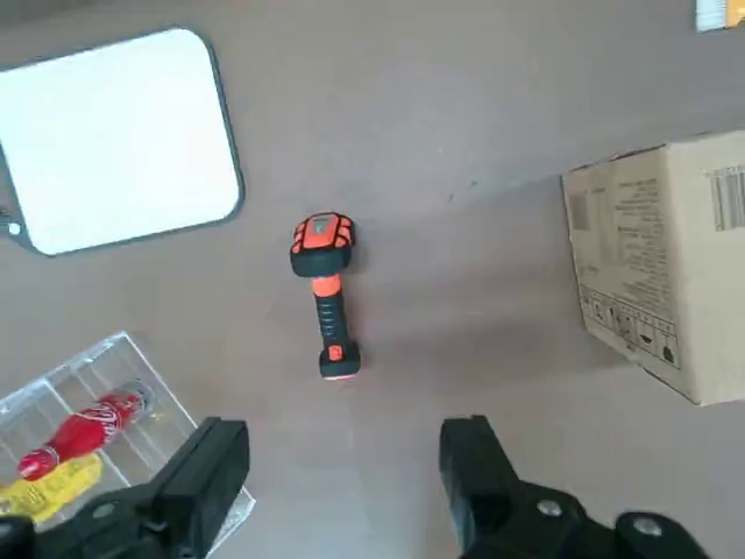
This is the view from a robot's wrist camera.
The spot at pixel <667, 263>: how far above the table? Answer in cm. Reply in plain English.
Its height is 22.0 cm.
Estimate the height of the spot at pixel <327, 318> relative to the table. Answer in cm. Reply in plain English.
It's 7.9 cm up.
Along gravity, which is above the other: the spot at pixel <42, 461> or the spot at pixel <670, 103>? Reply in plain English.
The spot at pixel <42, 461> is higher.
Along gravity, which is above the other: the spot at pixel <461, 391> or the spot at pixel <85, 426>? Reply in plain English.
The spot at pixel <85, 426> is higher.
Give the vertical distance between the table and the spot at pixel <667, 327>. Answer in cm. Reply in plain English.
It's 20.8 cm up.
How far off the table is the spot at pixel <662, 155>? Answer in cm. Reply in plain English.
It's 22.8 cm up.
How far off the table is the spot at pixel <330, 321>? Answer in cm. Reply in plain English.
Its height is 7.9 cm.
